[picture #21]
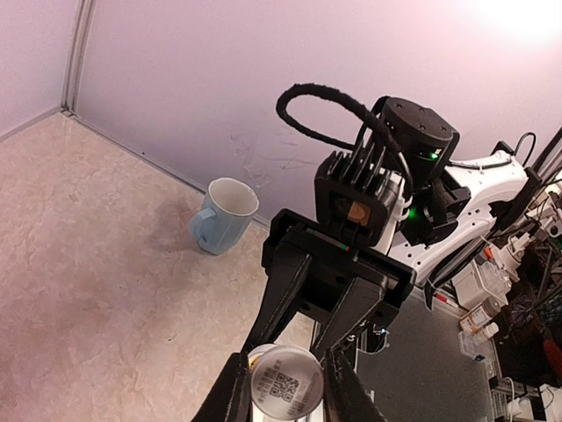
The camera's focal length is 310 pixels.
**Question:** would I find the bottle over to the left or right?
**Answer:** Right.

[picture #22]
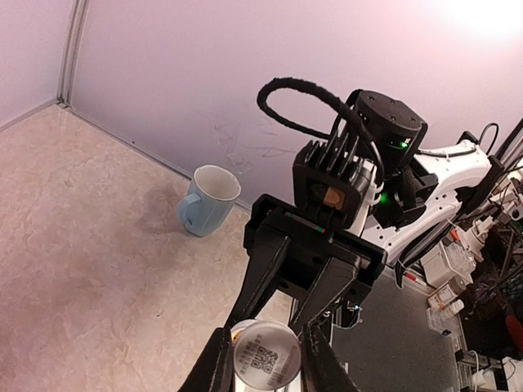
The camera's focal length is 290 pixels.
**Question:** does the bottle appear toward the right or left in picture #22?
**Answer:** Right.

